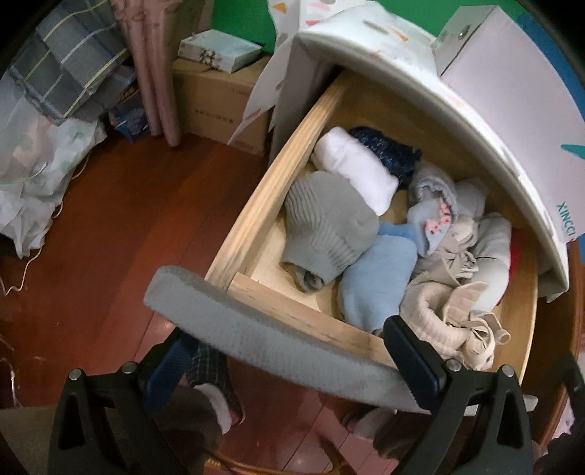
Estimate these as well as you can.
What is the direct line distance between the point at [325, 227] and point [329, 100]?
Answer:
12.8 cm
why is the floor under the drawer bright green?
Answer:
It isn't green, it's reddish-brown.
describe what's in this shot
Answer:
A wrist-camera view of an open wooden drawer holding rolled-up socks or similar fabric bundles, above a reddish-brown wood floor with black gripper parts at the bottom edge.
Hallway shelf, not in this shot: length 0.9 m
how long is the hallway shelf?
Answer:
The hallway shelf is 0.9 m long.
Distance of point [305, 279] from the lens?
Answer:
18.9 cm
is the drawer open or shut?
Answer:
The drawer is pulled open.
